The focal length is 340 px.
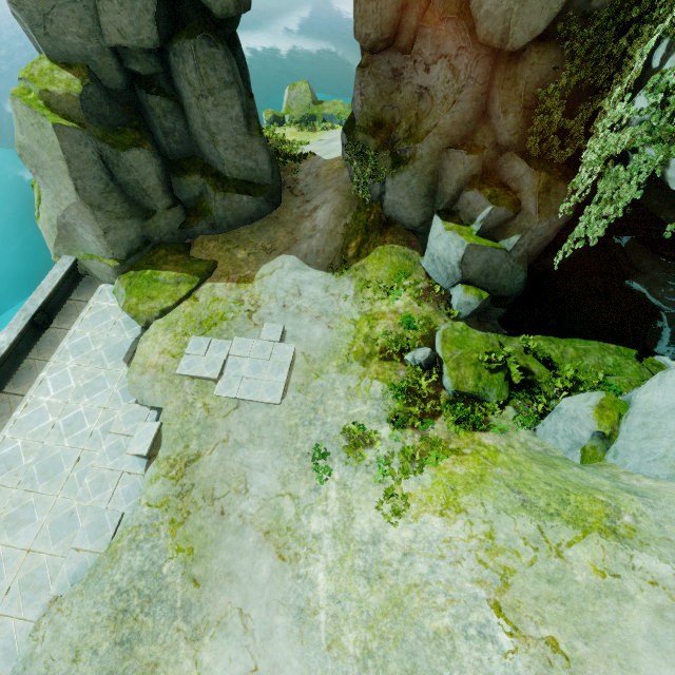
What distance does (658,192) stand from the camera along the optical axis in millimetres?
7762

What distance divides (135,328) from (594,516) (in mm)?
15740

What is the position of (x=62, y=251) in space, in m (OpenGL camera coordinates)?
(-12.32, 3.85, -15.13)

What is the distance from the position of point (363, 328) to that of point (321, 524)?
6718 mm

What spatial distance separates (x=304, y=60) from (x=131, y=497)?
91212 mm

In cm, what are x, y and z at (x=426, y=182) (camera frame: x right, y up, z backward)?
(314, 544, -1189)

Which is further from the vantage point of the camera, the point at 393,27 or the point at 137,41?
the point at 137,41

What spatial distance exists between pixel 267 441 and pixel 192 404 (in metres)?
3.04

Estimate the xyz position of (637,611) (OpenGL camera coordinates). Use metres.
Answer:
(4.41, -4.02, -4.96)

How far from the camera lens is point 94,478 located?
36.0 ft

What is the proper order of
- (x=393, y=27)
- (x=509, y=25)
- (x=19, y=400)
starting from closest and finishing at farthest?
(x=509, y=25), (x=393, y=27), (x=19, y=400)

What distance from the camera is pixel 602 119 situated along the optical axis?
8.86 meters

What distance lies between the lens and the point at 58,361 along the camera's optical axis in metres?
13.4

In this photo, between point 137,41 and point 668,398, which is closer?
point 668,398

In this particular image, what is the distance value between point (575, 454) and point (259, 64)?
90.5 m

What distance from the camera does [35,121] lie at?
38.5ft

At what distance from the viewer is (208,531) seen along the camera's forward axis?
9758 mm

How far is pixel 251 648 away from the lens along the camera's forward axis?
26.7 ft

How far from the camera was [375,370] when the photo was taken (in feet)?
38.7

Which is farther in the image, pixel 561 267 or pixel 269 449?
pixel 561 267

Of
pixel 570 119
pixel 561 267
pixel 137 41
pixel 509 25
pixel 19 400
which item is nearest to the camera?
pixel 509 25

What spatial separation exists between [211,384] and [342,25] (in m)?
97.8

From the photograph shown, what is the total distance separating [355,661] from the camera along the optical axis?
275 inches
